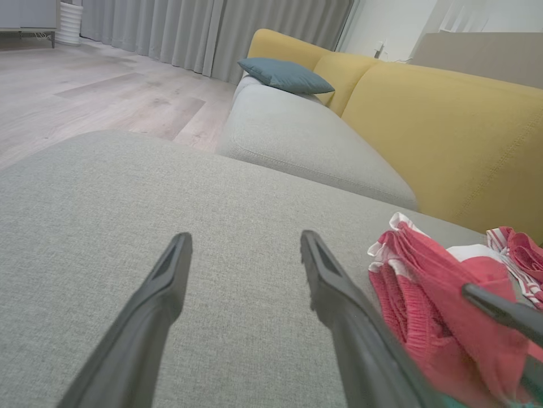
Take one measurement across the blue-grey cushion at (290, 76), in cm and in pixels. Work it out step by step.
Real span ≈ 64.7 cm
Edges: (239, 61), (333, 90)
Apparent span = √((333 - 239)² + (90 - 61)²) = 98 px
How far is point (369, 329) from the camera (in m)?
0.07
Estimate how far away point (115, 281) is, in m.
0.22
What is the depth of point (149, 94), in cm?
203.4
